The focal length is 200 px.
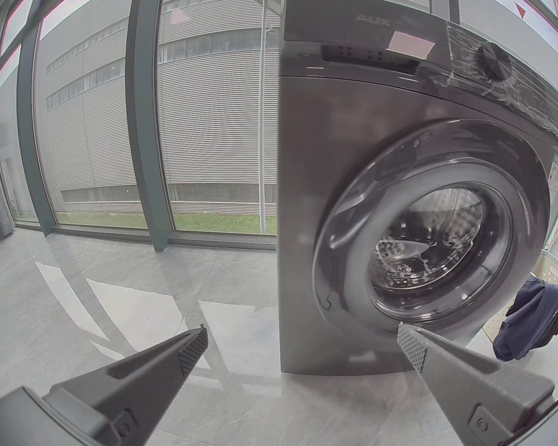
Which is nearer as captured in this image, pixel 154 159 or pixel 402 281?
pixel 402 281

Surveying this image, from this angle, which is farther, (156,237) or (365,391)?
(156,237)

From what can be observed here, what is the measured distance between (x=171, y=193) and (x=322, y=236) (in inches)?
45.14

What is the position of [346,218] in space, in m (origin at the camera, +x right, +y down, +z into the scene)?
(0.086, -0.006, 0.251)

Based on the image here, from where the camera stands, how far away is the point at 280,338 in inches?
17.08

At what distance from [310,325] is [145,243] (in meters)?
1.271

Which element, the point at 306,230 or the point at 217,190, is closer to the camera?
the point at 306,230

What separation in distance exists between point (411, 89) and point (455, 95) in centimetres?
6.7

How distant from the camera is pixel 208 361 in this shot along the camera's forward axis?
56.9 centimetres

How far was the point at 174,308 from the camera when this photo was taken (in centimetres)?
76.5

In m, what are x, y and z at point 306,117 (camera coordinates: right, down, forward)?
(0.032, -0.129, 0.231)

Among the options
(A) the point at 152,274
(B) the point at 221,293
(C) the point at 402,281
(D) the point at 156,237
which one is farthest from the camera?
(D) the point at 156,237

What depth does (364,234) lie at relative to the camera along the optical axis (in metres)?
0.264

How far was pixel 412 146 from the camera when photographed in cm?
19.7

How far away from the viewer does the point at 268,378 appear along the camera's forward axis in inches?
20.62

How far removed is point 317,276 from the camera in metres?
0.296

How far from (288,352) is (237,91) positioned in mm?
1061

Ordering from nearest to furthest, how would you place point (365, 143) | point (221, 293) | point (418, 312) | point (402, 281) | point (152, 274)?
1. point (365, 143)
2. point (418, 312)
3. point (402, 281)
4. point (221, 293)
5. point (152, 274)

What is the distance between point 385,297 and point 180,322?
0.725 meters

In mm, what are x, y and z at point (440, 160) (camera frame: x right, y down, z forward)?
(201, -81, 204)

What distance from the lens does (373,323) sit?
34.7 cm

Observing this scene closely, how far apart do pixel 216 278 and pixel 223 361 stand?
16.73 inches

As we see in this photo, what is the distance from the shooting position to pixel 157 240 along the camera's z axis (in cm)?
111.7
